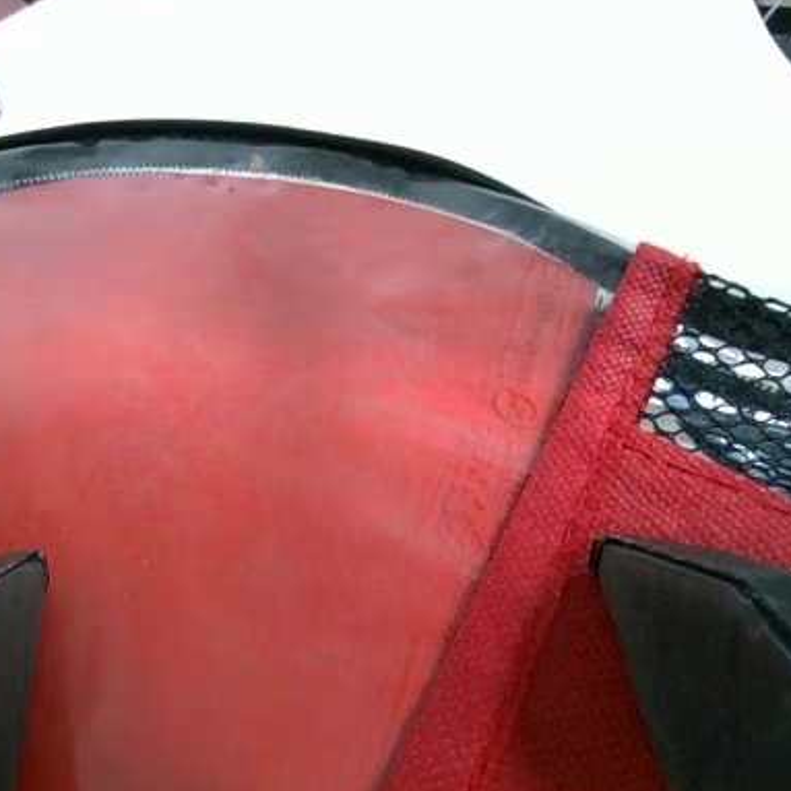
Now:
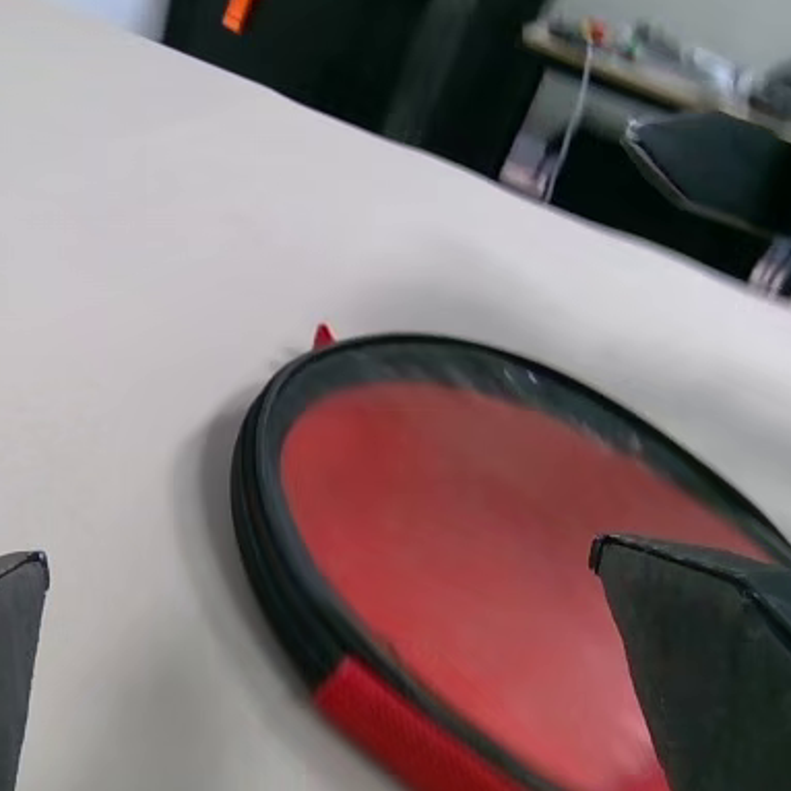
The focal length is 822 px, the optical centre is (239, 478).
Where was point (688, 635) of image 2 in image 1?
on the gripper
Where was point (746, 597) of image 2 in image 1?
on the gripper
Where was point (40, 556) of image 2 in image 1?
on the gripper
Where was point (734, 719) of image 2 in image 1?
on the gripper
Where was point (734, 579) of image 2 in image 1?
on the gripper
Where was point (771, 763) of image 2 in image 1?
on the gripper
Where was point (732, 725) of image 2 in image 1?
on the gripper
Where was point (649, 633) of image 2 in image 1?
on the gripper
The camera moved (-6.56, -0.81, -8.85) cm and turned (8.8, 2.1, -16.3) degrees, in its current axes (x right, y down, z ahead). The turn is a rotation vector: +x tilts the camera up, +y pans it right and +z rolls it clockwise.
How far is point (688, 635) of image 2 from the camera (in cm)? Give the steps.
Same point in image 1: it moves with the camera, so can't triangulate
Estimated depth ≈ 8.2 cm
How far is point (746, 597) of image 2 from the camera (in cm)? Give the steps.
Same point in image 1: it moves with the camera, so can't triangulate
Estimated depth ≈ 7.4 cm
